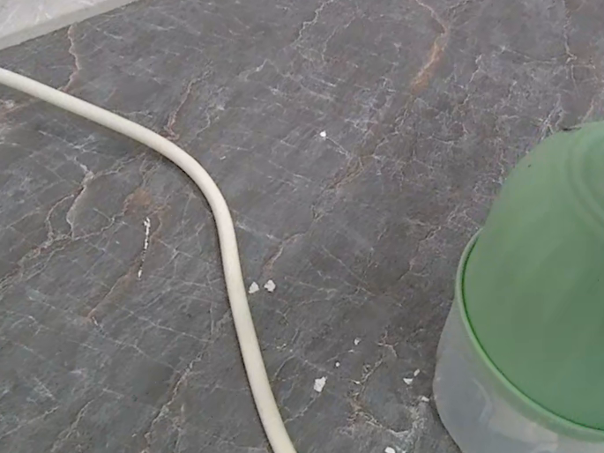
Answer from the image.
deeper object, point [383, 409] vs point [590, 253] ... Point [383, 409].
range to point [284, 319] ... 25.7 cm.
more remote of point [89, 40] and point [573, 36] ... Point [573, 36].
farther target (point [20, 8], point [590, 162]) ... Point [20, 8].
